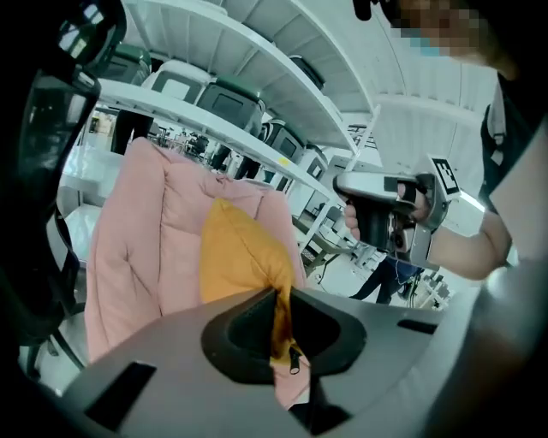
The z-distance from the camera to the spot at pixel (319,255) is 109.7 cm.
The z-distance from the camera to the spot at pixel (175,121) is 63.0 cm.
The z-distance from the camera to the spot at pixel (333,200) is 99.7 cm.
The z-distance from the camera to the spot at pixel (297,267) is 48.8 cm.
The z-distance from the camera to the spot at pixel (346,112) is 94.4 cm.
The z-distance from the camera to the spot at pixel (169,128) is 308.2 cm.
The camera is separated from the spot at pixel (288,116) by 90.2 cm.
